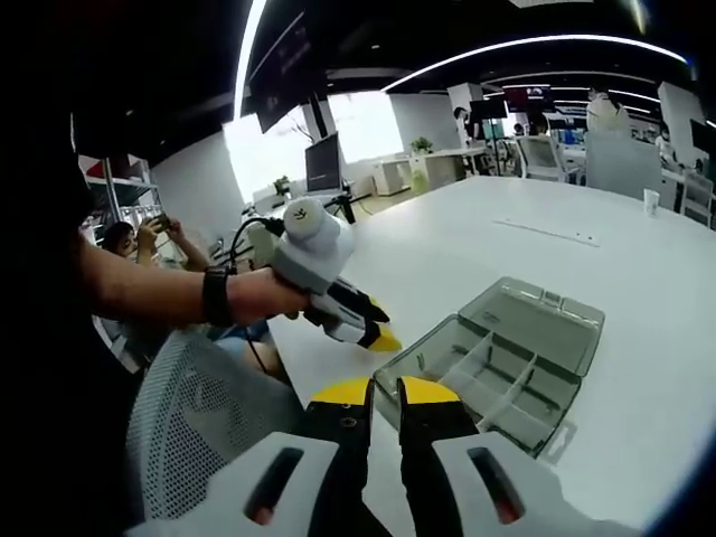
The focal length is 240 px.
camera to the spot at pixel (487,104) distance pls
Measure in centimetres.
282.0 centimetres
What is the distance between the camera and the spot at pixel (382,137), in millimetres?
4955 millimetres
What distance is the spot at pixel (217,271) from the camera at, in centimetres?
19.7 centimetres
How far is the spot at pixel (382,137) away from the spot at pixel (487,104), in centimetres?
274.9 centimetres
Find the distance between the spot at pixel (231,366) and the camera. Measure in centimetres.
21.6 centimetres
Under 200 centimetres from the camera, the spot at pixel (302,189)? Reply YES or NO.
NO
